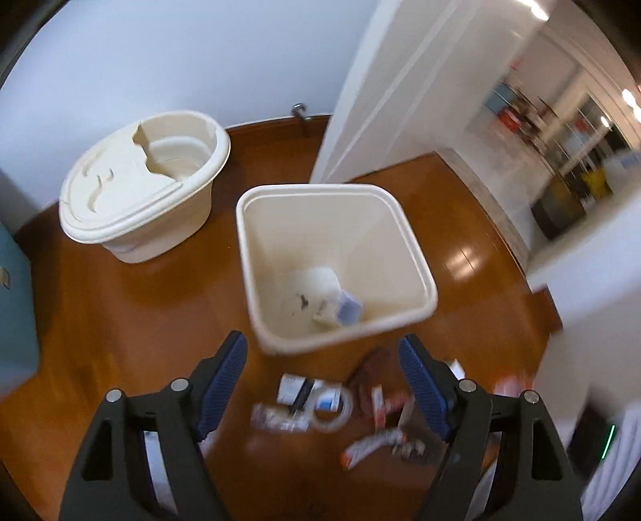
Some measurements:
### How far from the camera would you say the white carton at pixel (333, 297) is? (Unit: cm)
50 centimetres

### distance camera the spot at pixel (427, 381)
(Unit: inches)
3 inches

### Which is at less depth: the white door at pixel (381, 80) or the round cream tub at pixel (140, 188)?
the round cream tub

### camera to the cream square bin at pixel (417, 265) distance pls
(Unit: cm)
32 centimetres

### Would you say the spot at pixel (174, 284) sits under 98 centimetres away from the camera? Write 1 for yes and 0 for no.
1

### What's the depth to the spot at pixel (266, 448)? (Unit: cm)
36 centimetres

